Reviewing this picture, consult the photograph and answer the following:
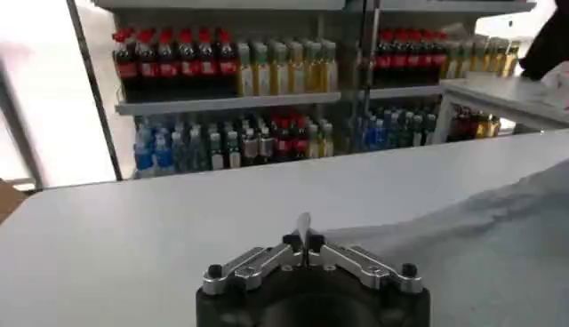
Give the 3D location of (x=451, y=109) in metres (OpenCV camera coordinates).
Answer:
(0.695, -0.241, 1.222)

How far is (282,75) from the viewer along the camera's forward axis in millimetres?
1181

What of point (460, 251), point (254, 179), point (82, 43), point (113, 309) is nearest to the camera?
point (113, 309)

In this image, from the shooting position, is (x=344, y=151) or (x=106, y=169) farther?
(x=106, y=169)

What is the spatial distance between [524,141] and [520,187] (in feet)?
0.82

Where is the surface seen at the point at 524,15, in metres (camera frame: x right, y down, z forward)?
(1.190, -0.756, 1.454)

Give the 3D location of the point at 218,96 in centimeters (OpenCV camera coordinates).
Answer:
(-26.0, -27.4, 113.5)

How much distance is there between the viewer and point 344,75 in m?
1.23

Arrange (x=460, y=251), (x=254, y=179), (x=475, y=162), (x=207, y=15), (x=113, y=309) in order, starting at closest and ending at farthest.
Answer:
(x=113, y=309)
(x=460, y=251)
(x=254, y=179)
(x=475, y=162)
(x=207, y=15)

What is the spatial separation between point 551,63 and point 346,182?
51.75 inches

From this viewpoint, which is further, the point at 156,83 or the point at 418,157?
the point at 156,83

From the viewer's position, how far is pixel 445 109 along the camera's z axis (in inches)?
48.32

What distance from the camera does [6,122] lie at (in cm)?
150.2

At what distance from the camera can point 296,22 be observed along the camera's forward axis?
143.1 cm

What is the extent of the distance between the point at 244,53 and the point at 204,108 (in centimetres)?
26.0

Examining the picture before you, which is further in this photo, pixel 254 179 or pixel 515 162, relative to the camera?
pixel 515 162

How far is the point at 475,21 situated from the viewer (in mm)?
1670

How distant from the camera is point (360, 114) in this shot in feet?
4.01

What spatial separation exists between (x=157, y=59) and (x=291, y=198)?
91.5 centimetres

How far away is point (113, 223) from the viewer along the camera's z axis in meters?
0.34

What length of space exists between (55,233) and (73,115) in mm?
1601

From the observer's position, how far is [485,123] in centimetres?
152.9

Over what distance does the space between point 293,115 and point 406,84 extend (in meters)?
0.54
